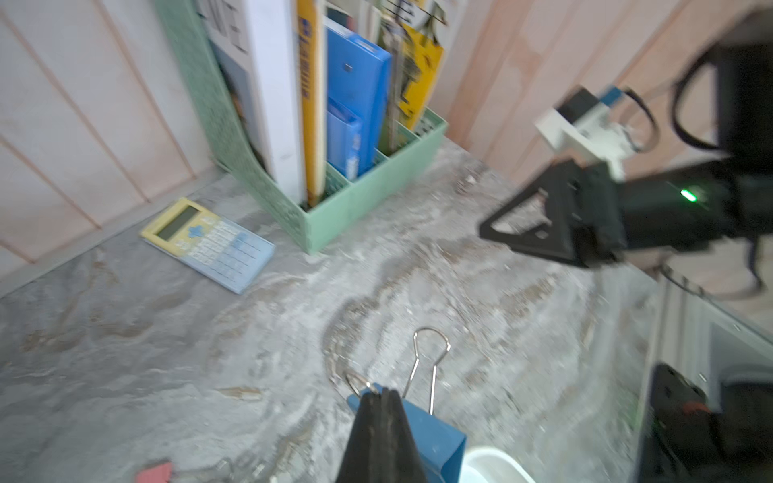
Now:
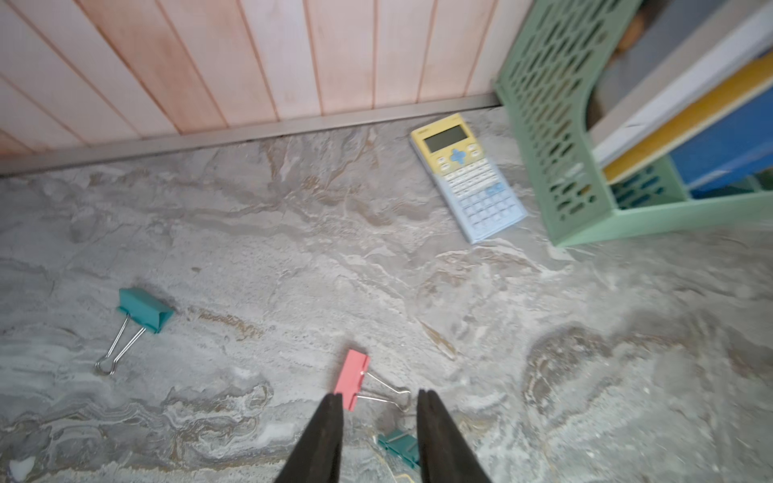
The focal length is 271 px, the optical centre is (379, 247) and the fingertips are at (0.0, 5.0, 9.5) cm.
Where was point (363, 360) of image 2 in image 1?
[162, 471]
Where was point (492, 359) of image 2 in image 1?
[294, 372]
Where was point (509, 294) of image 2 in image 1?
[289, 312]
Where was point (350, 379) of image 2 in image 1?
out of view
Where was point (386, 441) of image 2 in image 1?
out of view
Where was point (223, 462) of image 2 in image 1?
out of view
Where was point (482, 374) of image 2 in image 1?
[291, 391]
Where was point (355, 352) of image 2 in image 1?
[150, 470]
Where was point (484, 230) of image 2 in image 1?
[243, 277]
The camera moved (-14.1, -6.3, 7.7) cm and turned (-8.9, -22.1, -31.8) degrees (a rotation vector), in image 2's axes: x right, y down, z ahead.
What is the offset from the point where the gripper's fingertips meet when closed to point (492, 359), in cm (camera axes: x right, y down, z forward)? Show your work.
Same point in image 1: (294, 372)
Lens distortion: small
Without the rotation = (294, 372) rotated by (8.9, 22.1, 31.8) degrees = (362, 290)
Disparity in x = 362 − 492 = -130 px
Pixels from centre = 362 − 379 = -17 px
Depth = (focal length × move right − pixels from centre × move ahead) / disparity = (271 × (-14.1) − (-17) × 7.7) / (-130) = (-3821.1 − (-130.9)) / (-130) = -3690.2 / (-130) = 28.4 cm
Right of the camera ≈ 11.8 cm
Down from the camera ≈ 11.0 cm
From the fingertips = (right, down, depth) − fingertips = (11.8, 11.0, 28.4) − (0.0, 5.0, 9.5) = (11.8, 6.0, 18.9) cm
Would the fingertips close on that exact spot? no
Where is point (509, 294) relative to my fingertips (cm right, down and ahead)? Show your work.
Same point in image 1: (289, 312)
Lens distortion: small
Without the rotation = (289, 312) rotated by (8.9, 22.1, 31.8) degrees = (384, 242)
Disparity in x = 384 − 509 = -125 px
Pixels from centre = 384 − 379 = 5 px
Depth = (focal length × move right − pixels from centre × move ahead) / disparity = (271 × (-14.1) − 5 × 7.7) / (-125) = (-3821.1 − 38.5) / (-125) = -3859.6 / (-125) = 30.9 cm
Right of the camera ≈ 14.8 cm
Down from the camera ≈ 5.1 cm
From the fingertips = (right, down, depth) − fingertips = (14.8, 5.1, 30.9) − (0.0, 5.0, 9.5) = (14.8, 0.1, 21.4) cm
Would the fingertips close on that exact spot? no
